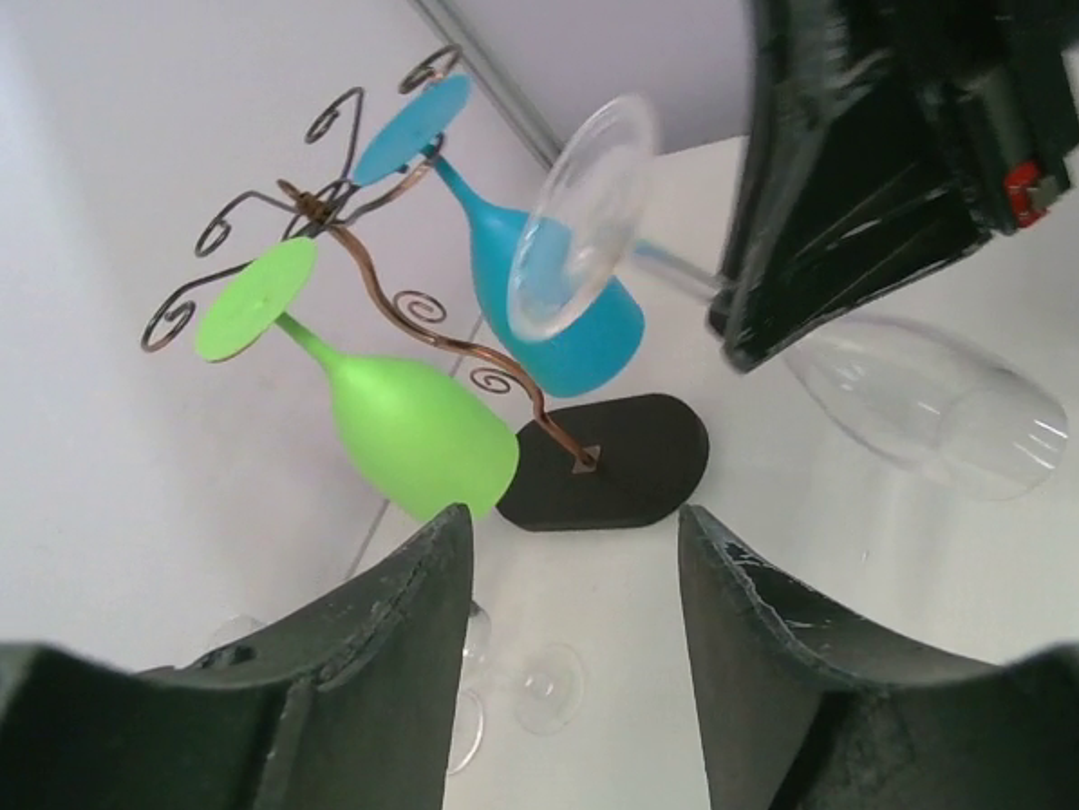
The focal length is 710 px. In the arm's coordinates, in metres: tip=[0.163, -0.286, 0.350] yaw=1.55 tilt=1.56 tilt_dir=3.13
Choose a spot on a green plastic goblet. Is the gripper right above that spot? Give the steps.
Green plastic goblet: pixel (420, 434)
Going straight down, the gripper lands at: (921, 805)
Error right in the picture ≈ -0.162 m
Error up in the picture ≈ 0.161 m
Picture right, in the arm's axes = (cos(yaw), sin(yaw)) = (cos(1.55), sin(1.55)) = (0.021, 1.000)
Picture up, in the arm's axes = (-sin(yaw), cos(yaw)) = (-1.000, 0.021)
Move = error right × picture right + error up × picture up = -0.162 × (0.021, 1.000) + 0.161 × (-1.000, 0.021) = (-0.164, -0.159) m
New position = tip + move = (0.163, -0.286) + (-0.164, -0.159) = (-0.001, -0.445) m
Length of the move = √((-0.164)² + (-0.159)²) = 0.228 m
Lined up (within 0.02 m)? 0.228 ≥ 0.02, so no
